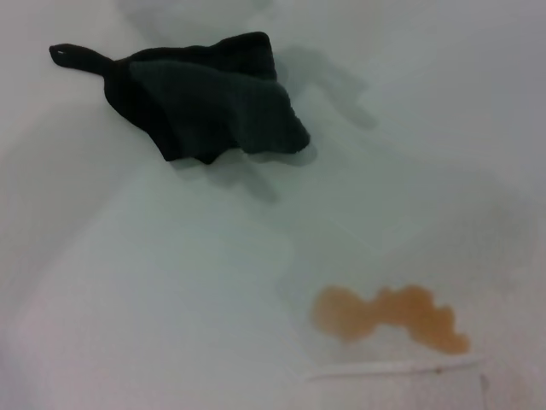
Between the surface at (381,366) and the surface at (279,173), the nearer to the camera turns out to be the surface at (381,366).
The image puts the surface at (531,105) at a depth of 294 mm.
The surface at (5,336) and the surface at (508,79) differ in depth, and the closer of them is the surface at (5,336).
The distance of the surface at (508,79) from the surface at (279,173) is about 147 mm.
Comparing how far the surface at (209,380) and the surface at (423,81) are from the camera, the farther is the surface at (423,81).
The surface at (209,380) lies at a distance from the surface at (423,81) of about 206 mm.
